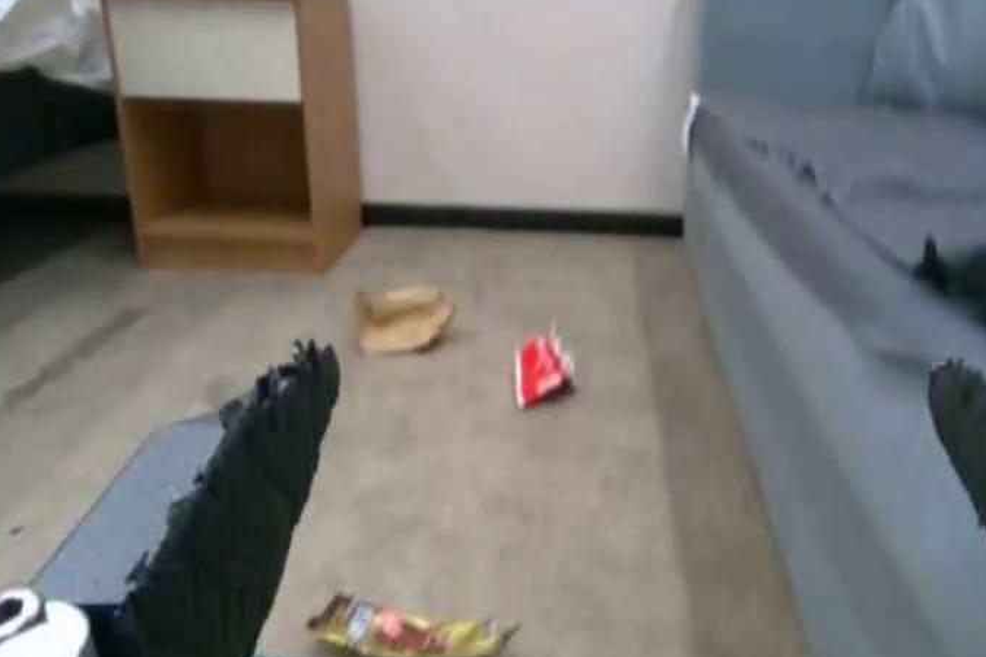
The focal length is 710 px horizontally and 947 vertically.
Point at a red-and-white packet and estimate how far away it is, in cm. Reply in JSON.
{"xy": [542, 361], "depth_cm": 115.7}
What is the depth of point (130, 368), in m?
1.143
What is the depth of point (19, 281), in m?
1.430
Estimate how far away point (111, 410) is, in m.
1.032
